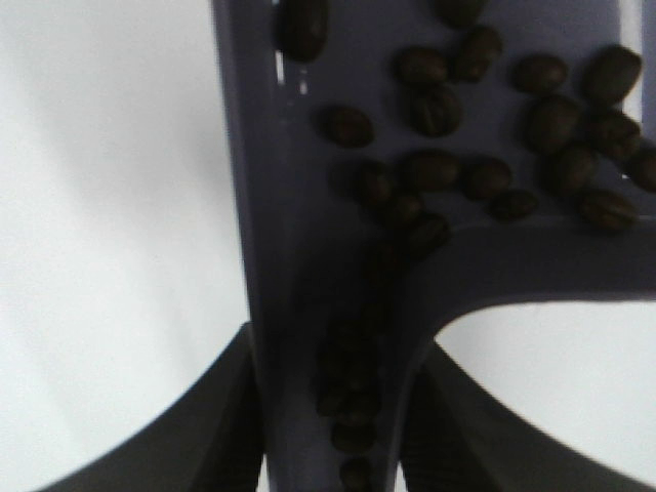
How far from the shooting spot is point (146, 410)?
0.647 feet

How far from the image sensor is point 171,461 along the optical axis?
0.214ft

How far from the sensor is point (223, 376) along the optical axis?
0.090 meters

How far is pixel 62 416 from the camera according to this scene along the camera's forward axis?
0.197 meters

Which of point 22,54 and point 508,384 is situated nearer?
point 22,54

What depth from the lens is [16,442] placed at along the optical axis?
202 mm

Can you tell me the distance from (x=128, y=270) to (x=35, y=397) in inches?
2.76

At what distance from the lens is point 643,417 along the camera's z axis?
0.209 m

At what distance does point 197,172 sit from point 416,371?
90 mm

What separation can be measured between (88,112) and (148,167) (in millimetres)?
22

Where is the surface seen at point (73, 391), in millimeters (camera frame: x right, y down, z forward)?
(-95, 63, 191)

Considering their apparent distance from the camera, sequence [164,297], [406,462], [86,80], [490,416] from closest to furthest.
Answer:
[490,416]
[406,462]
[86,80]
[164,297]

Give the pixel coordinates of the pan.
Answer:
[308,205]

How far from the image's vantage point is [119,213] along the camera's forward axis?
159mm

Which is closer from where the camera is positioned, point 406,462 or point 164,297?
point 406,462

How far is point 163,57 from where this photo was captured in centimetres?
13.9

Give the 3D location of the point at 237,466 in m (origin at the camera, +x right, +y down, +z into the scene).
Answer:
(-0.017, 0.046, 0.097)

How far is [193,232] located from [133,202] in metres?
0.020
